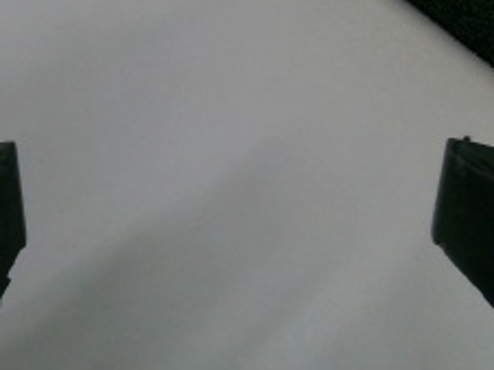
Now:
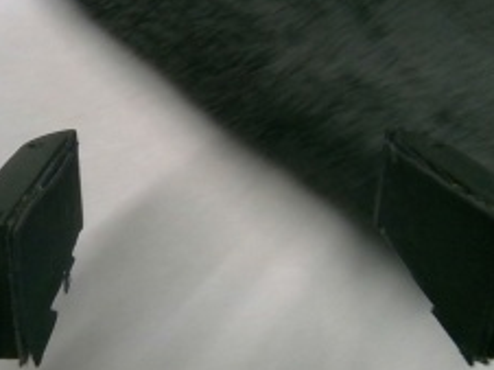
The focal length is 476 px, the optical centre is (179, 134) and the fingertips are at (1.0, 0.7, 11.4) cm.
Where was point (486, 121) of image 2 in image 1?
out of view
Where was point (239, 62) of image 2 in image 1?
[492, 7]
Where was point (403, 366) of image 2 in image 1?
out of view
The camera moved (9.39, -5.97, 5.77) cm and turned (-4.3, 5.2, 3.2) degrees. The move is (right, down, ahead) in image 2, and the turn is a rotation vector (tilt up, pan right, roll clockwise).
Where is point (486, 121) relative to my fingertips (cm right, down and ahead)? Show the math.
In image 1: out of view, so can't triangulate
Depth by eye ~ 15.0 cm
Right of the camera = (x - centre x) * depth / focal length = (486 - 179) * 15.0 / 476 = 9.7 cm
Down from the camera = (y - centre y) * depth / focal length = (121 - 134) * 15.0 / 476 = -0.4 cm
Offset = (right, down, depth) - fingertips = (9.7, -0.4, 15.0) - (1.0, 0.7, 11.4) = (8.7, -1.1, 3.6) cm
Would closing now pinch that exact spot? no
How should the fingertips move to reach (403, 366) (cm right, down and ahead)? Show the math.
In image 1: out of view, so can't triangulate
Depth by eye ~ 12.8 cm
Right of the camera = (x - centre x) * depth / focal length = (403 - 179) * 12.8 / 476 = 6.0 cm
Down from the camera = (y - centre y) * depth / focal length = (366 - 134) * 12.8 / 476 = 6.2 cm
Offset = (right, down, depth) - fingertips = (6.0, 6.2, 12.8) - (1.0, 0.7, 11.4) = (5.0, 5.5, 1.4) cm
Would closing now pinch that exact spot? no
